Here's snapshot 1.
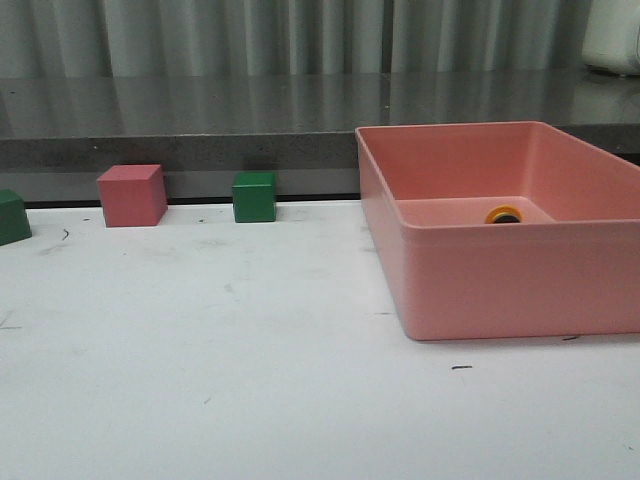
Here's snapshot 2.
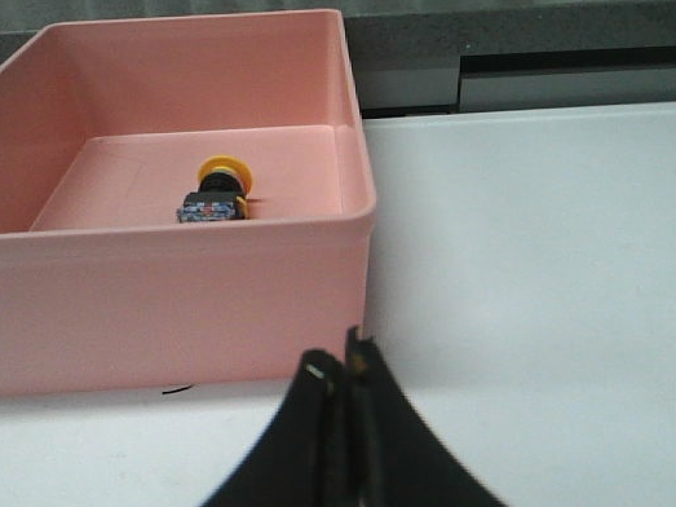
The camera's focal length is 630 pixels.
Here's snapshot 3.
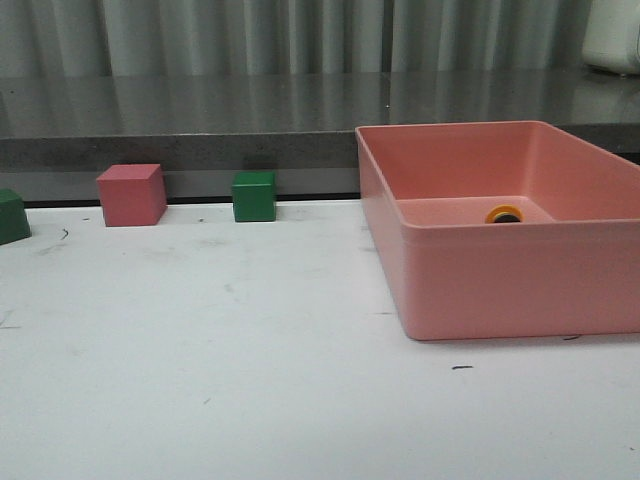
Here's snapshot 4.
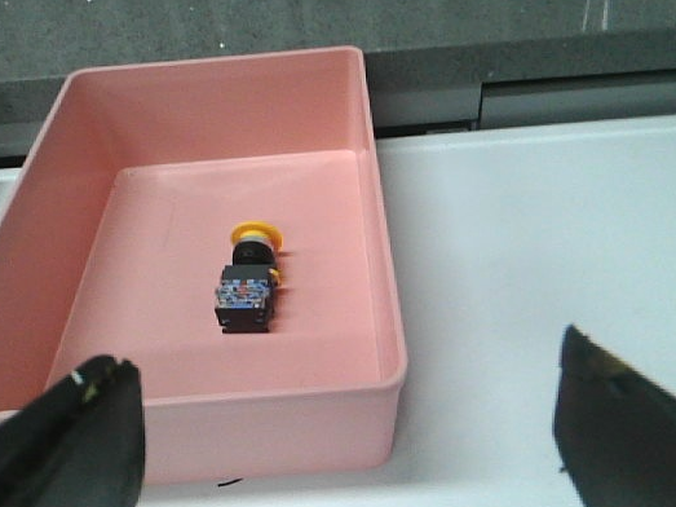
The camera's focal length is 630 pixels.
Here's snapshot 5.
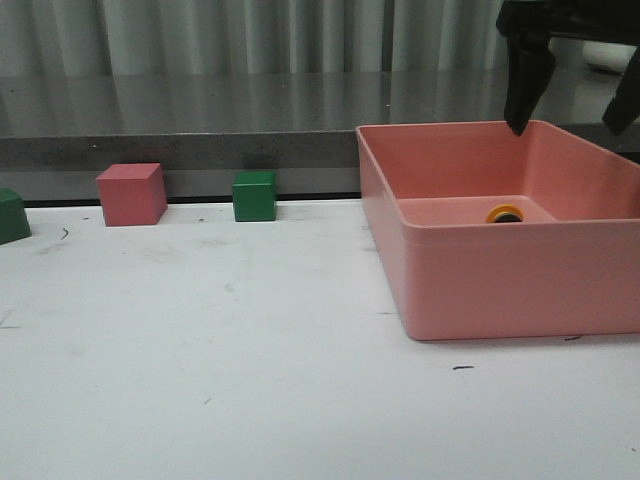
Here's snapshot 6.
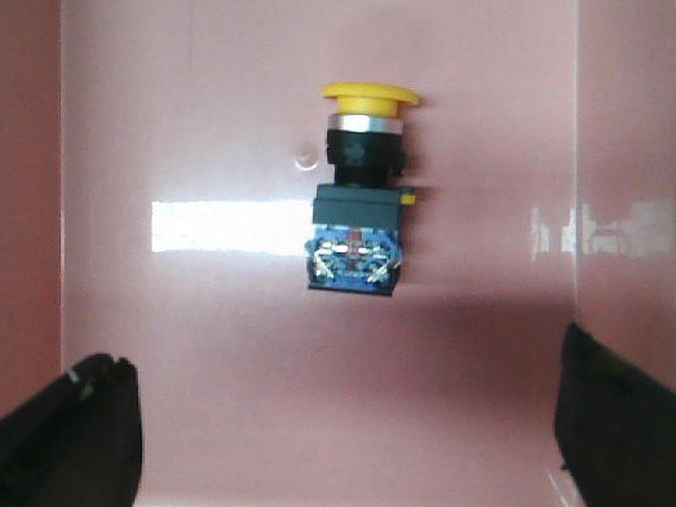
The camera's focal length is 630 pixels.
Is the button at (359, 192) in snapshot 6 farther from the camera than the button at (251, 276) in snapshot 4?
No

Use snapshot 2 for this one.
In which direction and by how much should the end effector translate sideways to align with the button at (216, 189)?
8.3cm to the left

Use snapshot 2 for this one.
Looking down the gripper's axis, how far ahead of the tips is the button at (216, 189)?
Around 31.3cm

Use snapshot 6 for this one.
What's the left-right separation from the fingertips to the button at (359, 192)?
0.7cm to the right

